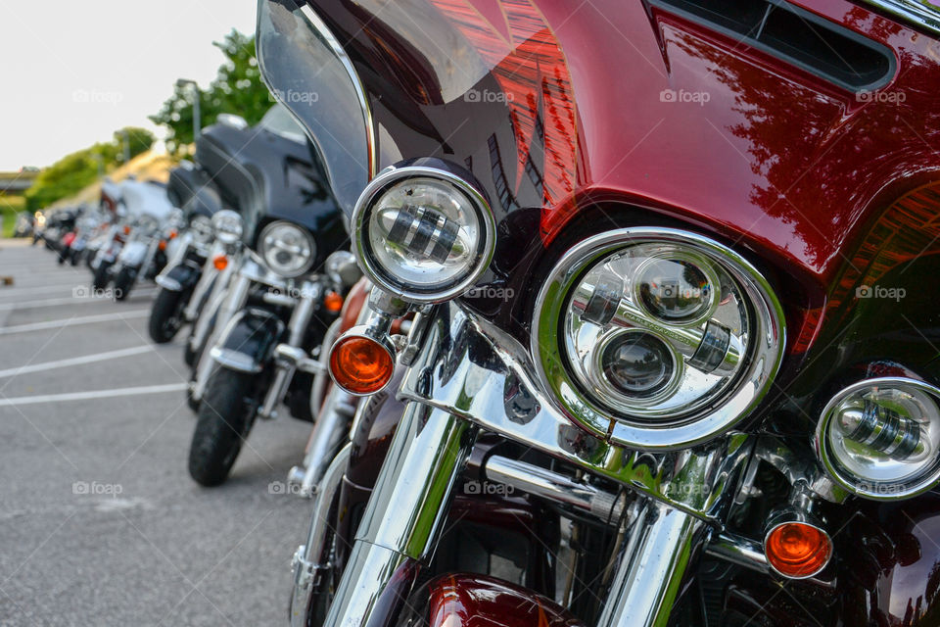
Tell me the width of the turn signal housing near 361,362 in the real world. I need it in cm. 5.8
I'd like to know the width of the orange turn signal lens near 797,550. I need it in cm. 5.9
How far from the camera would you say the orange turn signal lens near 797,550 is? I need it in cm. 99.8
